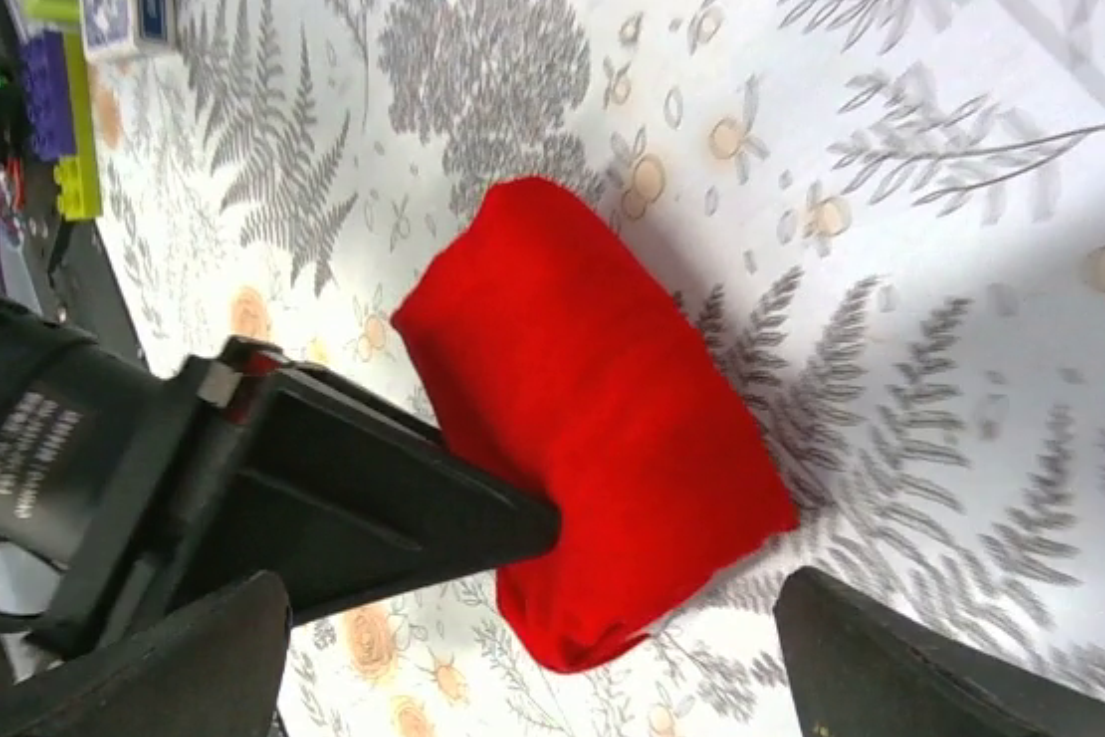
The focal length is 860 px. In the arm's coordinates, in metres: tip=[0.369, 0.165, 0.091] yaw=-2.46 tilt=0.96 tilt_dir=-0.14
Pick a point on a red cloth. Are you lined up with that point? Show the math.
Red cloth: at (584, 401)
Spot straight below the gripper: (759, 507)
Gap right in the image ~ -0.041 m
Gap up in the image ~ 0.022 m
Image right, in the arm's axes = (cos(yaw), sin(yaw)) = (cos(-2.46), sin(-2.46)) = (-0.777, -0.630)
Image up, in the arm's axes = (-sin(yaw), cos(yaw)) = (0.630, -0.777)
Move = gap right * image right + gap up * image up = -0.041 * (-0.777, -0.630) + 0.022 * (0.630, -0.777) = (0.046, 0.009) m
Goal = tip + move = (0.369, 0.165) + (0.046, 0.009) = (0.415, 0.174) m
Length of the move = sqrt(0.046**2 + 0.009**2) = 0.047 m
Lined up (within 0.02 m)? 0.047 >= 0.02, so no
